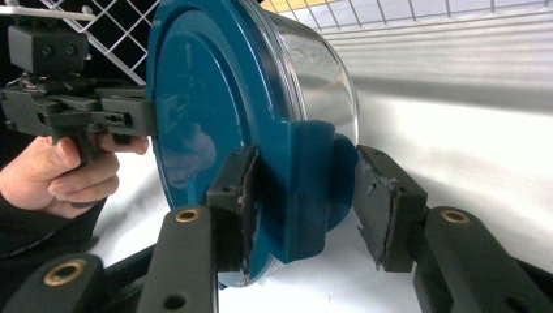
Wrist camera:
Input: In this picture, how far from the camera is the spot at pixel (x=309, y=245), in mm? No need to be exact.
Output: 93 millimetres or so.
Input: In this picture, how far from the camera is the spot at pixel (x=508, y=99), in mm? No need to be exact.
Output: 141 millimetres or so.
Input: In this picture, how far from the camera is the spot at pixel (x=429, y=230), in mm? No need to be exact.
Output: 65 millimetres or so.
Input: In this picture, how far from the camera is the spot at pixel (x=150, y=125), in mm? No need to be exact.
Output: 191 millimetres or so.
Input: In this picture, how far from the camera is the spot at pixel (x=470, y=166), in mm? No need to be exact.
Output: 132 millimetres or so.
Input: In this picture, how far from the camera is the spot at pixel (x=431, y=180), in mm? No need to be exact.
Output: 139 millimetres or so.
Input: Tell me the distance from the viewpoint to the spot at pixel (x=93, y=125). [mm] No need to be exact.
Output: It's 199 millimetres away.
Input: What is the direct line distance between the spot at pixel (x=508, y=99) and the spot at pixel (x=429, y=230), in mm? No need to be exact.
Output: Estimated: 120 millimetres.
